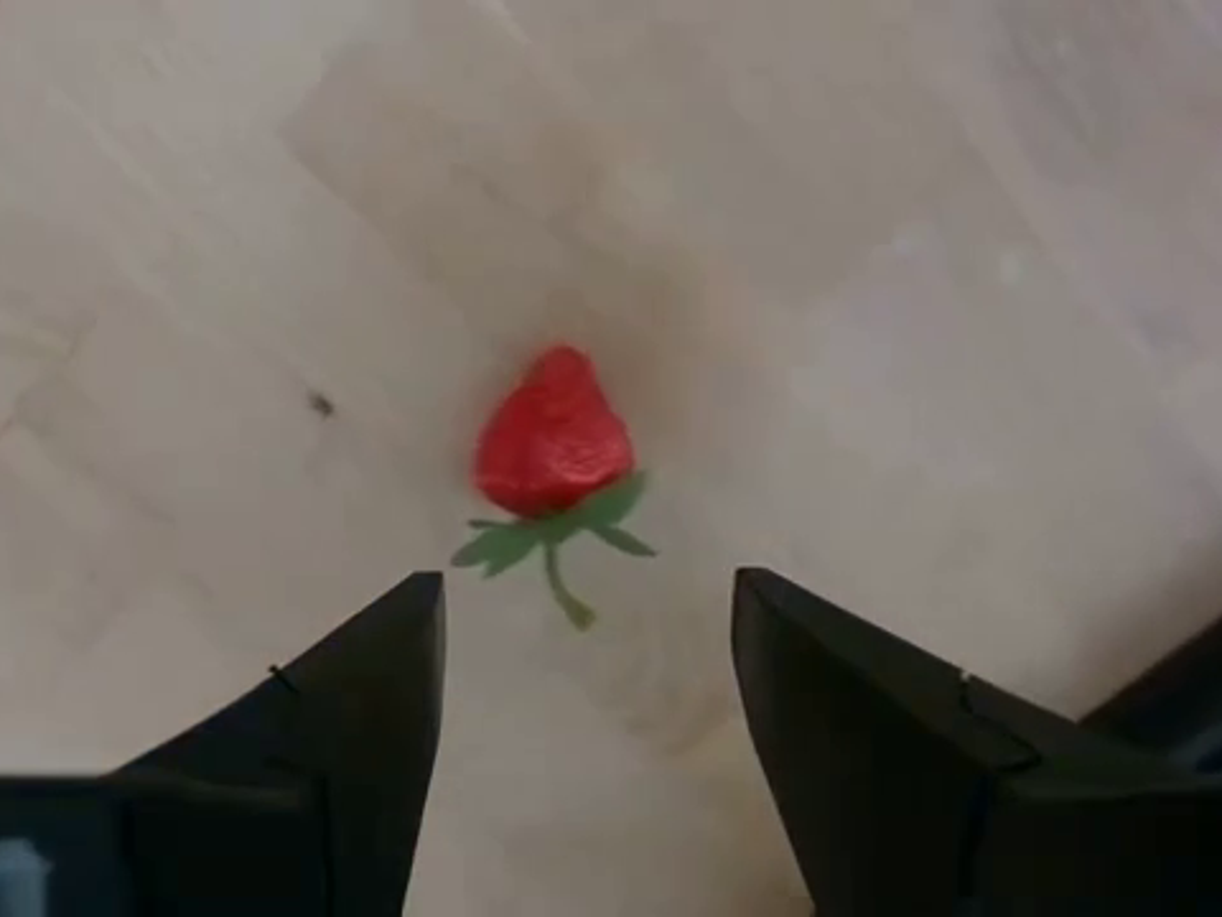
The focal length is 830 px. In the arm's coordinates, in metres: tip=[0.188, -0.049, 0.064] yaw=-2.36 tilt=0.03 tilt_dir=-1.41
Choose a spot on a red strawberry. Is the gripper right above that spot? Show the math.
Red strawberry: pixel (551, 439)
Where the gripper would land: (559, 467)
Error right in the image ≈ -0.002 m
Error up in the image ≈ 0.005 m
Image right, in the arm's axes = (cos(yaw), sin(yaw)) = (cos(-2.36), sin(-2.36)) = (-0.710, -0.704)
Image up, in the arm's axes = (-sin(yaw), cos(yaw)) = (0.704, -0.710)
Move = error right × image right + error up × image up = -0.002 × (-0.710, -0.704) + 0.005 × (0.704, -0.710) = (0.005, -0.002) m
Goal = tip + move = (0.188, -0.049) + (0.005, -0.002) = (0.193, -0.051) m
Length of the move = √(0.005² + (-0.002)²) = 0.005 m
Lined up (within 0.02 m)? 0.005 < 0.02, so yes
